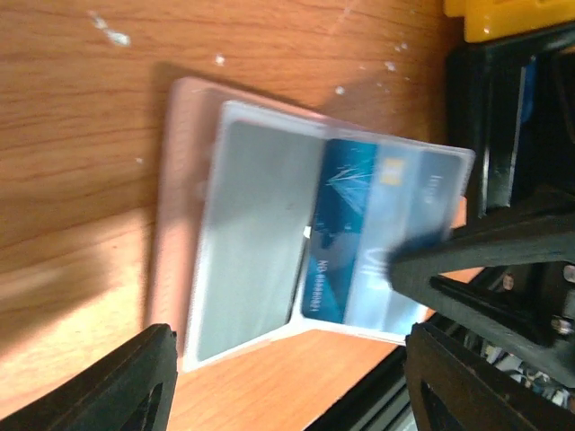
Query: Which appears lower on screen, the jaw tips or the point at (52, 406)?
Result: The point at (52, 406)
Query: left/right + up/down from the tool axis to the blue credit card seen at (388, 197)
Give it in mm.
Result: Right by 40 millimetres; up by 18 millimetres
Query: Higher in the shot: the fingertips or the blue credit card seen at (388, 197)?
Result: The blue credit card seen at (388, 197)
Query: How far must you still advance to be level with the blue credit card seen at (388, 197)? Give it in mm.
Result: 63 millimetres
